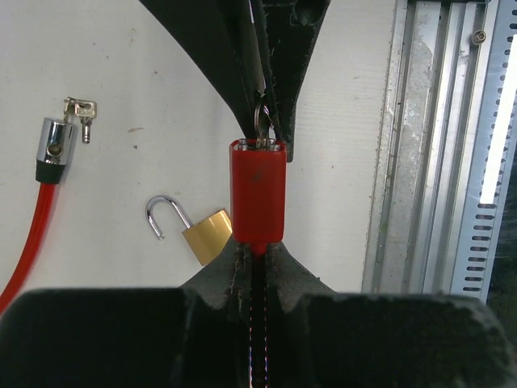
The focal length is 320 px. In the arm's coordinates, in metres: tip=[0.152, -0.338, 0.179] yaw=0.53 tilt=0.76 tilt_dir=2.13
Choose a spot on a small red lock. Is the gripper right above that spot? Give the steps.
Small red lock: pixel (257, 177)
Where the gripper would land: (266, 196)
Error right in the picture ≈ 0.002 m
Error up in the picture ≈ 0.030 m
Picture right, in the arm's axes = (cos(yaw), sin(yaw)) = (cos(0.53), sin(0.53)) = (0.863, 0.506)
Picture up, in the arm's axes = (-sin(yaw), cos(yaw)) = (-0.506, 0.863)
Move = error right * picture right + error up * picture up = 0.002 * (0.863, 0.506) + 0.030 * (-0.506, 0.863) = (-0.013, 0.027) m
Target = tip + move = (0.152, -0.338) + (-0.013, 0.027) = (0.139, -0.311) m
Distance to move = sqrt((-0.013)^2 + 0.027^2) = 0.030 m
Lined up (within 0.02 m)? 0.030 >= 0.02, so no
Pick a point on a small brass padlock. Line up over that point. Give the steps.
Small brass padlock: pixel (207, 238)
Where the gripper would land: (266, 196)
Error right in the picture ≈ -0.057 m
Error up in the picture ≈ -0.037 m
Picture right, in the arm's axes = (cos(yaw), sin(yaw)) = (cos(0.53), sin(0.53)) = (0.863, 0.506)
Picture up, in the arm's axes = (-sin(yaw), cos(yaw)) = (-0.506, 0.863)
Move = error right * picture right + error up * picture up = -0.057 * (0.863, 0.506) + (-0.037) * (-0.506, 0.863) = (-0.030, -0.061) m
Target = tip + move = (0.152, -0.338) + (-0.030, -0.061) = (0.122, -0.399) m
Distance to move = sqrt((-0.030)^2 + (-0.061)^2) = 0.068 m
Lined up already (within 0.02 m)? 0.068 >= 0.02, so no
